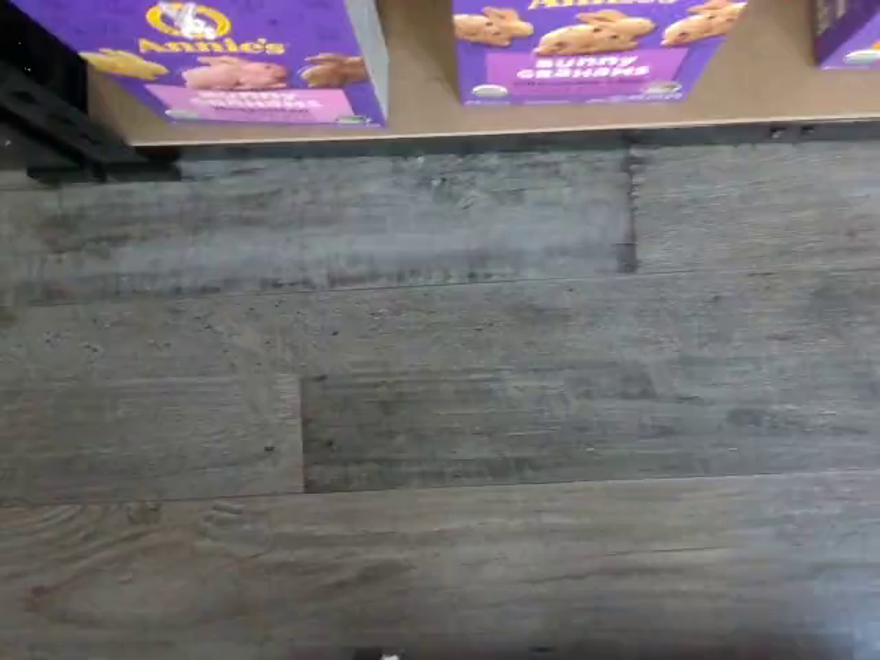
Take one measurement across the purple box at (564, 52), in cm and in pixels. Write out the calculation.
Real size ≈ 13.5 cm
Edge pixels: (458, 52), (714, 52)
Apparent size = 714 - 458 = 256 px
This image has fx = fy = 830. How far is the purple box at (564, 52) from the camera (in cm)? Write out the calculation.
Distance = focal length × real size / apparent size = 830 × 13.5 / 256 = 43.8 cm
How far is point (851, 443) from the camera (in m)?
0.563
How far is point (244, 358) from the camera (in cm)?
58.6
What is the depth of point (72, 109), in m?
0.455
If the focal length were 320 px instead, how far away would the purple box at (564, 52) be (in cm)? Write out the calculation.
Distance = focal length × real size / apparent size = 320 × 13.5 / 256 = 16.9 cm
